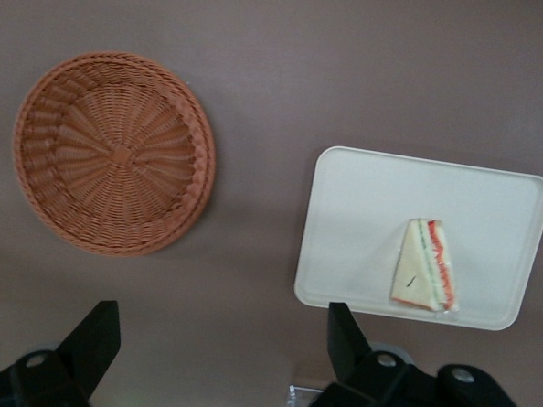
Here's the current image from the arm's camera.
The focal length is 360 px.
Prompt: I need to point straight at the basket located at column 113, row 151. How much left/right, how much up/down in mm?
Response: 199 mm left, 51 mm up

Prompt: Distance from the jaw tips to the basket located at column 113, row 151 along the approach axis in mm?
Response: approximately 393 mm

